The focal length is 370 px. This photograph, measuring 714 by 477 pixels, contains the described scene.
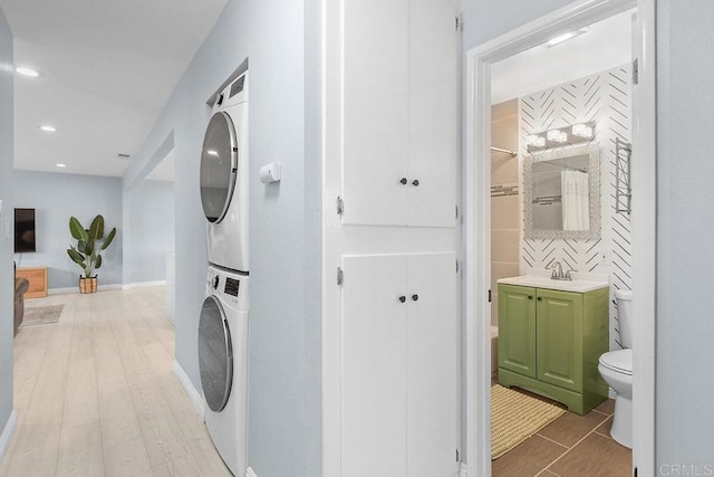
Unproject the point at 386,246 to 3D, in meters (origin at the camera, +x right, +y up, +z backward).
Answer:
(0.12, -0.03, -1.50)

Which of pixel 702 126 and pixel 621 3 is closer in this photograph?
pixel 702 126

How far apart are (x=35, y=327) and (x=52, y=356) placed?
5.23ft

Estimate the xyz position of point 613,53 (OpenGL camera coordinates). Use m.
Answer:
(1.78, 1.29, -2.59)

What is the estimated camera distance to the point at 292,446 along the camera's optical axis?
140 centimetres

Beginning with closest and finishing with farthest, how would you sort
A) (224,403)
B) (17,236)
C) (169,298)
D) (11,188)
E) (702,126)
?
(702,126)
(224,403)
(11,188)
(169,298)
(17,236)

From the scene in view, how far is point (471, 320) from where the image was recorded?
1.74 metres

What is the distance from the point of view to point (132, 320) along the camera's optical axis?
5.19 m

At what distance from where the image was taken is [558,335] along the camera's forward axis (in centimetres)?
263

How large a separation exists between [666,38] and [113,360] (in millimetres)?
4402

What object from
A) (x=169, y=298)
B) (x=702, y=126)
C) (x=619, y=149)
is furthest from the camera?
(x=169, y=298)

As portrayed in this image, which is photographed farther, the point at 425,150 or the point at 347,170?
the point at 425,150

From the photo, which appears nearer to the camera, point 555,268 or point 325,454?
point 325,454

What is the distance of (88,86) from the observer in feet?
10.4

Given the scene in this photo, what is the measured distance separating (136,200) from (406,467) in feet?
27.6

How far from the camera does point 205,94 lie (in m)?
2.37

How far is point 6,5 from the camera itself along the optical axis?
6.62 feet

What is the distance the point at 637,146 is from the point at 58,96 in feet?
14.2

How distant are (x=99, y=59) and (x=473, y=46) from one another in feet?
8.54

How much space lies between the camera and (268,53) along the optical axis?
1.58m

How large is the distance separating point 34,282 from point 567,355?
8.88m

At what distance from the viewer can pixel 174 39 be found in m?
2.40

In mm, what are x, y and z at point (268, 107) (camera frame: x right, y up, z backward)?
(-379, 557, -1590)
